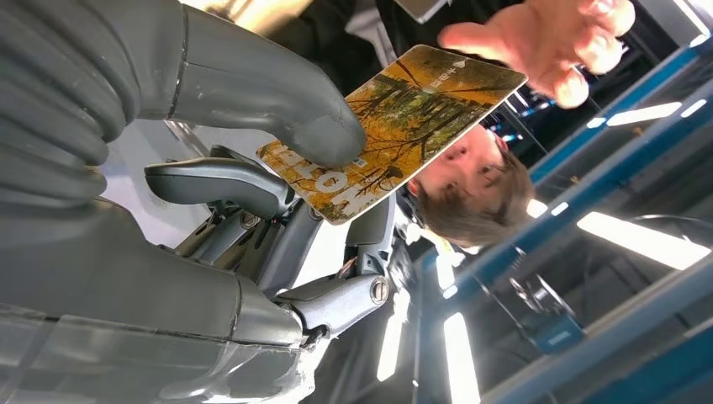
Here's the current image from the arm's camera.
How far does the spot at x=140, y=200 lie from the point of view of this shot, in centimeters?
137.8 cm

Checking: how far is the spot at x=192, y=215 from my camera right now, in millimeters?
1401 mm

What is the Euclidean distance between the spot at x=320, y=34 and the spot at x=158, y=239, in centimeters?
115.3 cm

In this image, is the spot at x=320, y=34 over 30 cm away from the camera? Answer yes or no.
yes

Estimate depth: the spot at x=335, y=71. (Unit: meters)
0.629 m

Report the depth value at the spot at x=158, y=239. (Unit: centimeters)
141.9 cm

